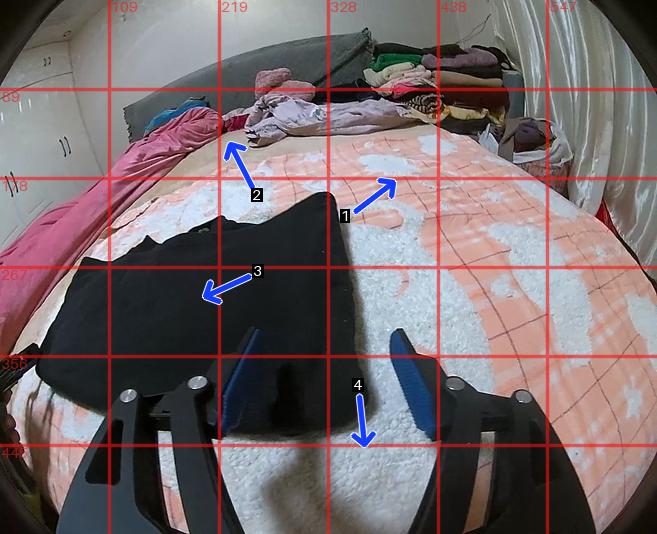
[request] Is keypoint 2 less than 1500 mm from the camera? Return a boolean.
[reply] true
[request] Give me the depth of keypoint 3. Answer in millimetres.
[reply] About 203 mm from the camera.
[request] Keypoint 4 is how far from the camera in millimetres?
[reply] Maybe 112 mm.
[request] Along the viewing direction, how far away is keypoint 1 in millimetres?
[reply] Close to 345 mm.
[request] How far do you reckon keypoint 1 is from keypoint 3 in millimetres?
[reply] I'd say 292 mm.
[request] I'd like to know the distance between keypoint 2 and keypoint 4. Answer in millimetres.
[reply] It comes to 1146 mm.
